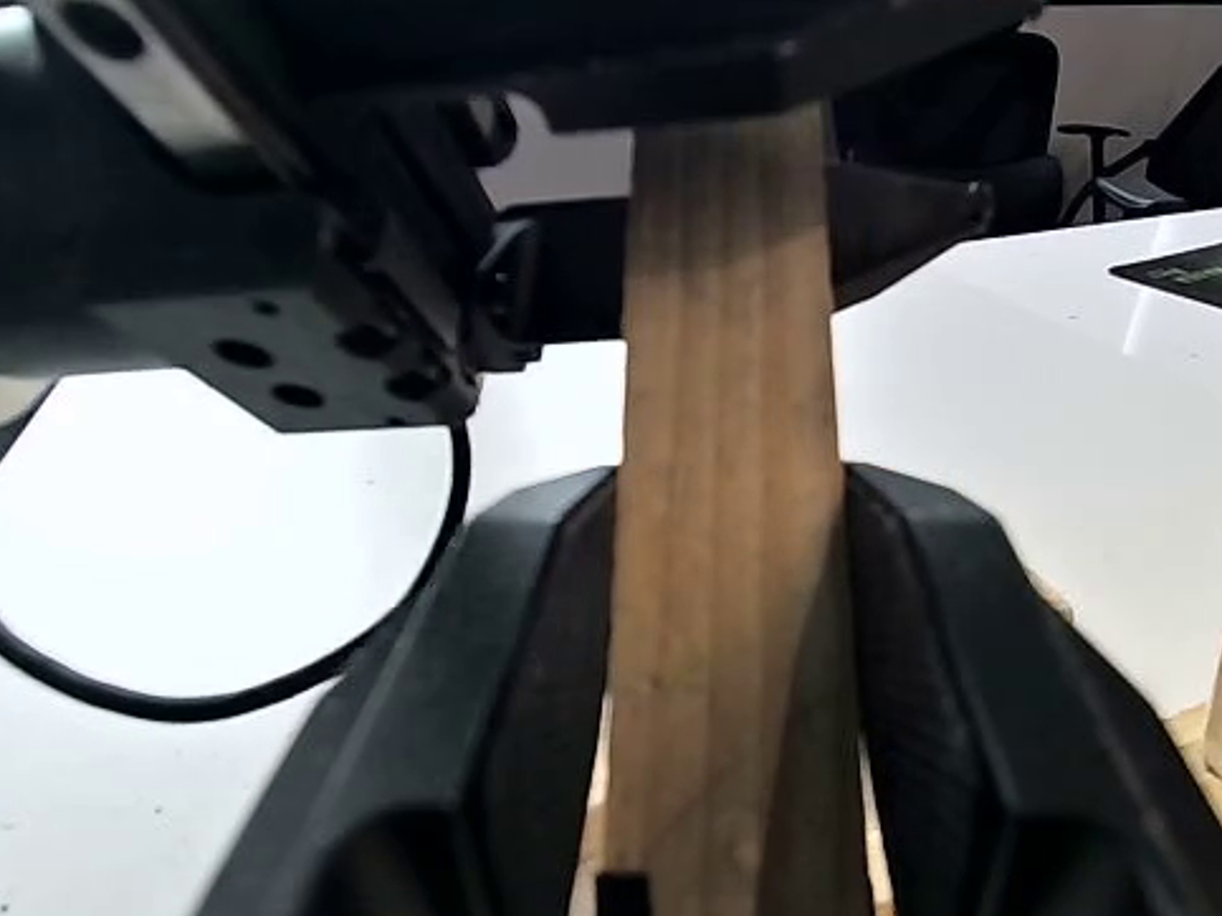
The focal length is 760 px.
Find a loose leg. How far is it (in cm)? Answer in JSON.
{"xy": [729, 327], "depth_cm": 10.3}
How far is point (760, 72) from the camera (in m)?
0.09
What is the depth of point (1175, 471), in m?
0.41
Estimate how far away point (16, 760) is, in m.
0.26
